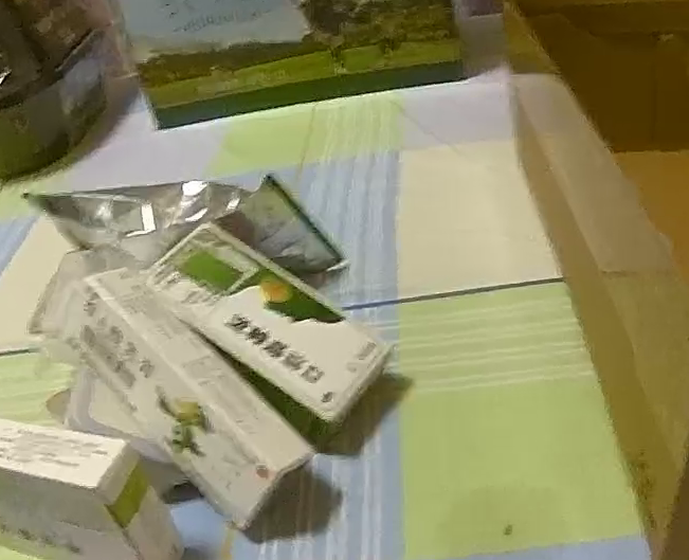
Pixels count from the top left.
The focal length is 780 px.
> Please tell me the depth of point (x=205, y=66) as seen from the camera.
26.2 inches
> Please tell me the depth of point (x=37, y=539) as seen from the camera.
12.6 inches
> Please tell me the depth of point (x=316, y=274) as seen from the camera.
18.9 inches
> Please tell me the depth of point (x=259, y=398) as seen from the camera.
13.2 inches
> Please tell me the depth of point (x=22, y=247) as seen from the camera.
23.1 inches
